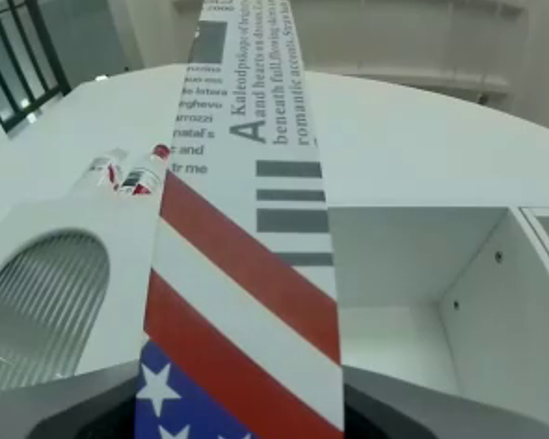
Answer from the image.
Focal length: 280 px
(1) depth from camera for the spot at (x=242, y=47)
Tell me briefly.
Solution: The spot at (x=242, y=47) sits about 0.112 metres away.
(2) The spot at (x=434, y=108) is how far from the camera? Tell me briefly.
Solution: 1.136 metres from the camera.
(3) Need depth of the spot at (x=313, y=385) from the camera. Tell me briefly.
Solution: Estimated at 0.069 metres.
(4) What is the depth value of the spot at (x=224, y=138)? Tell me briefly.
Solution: That's 0.095 metres.
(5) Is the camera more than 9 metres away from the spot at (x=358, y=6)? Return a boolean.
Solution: false
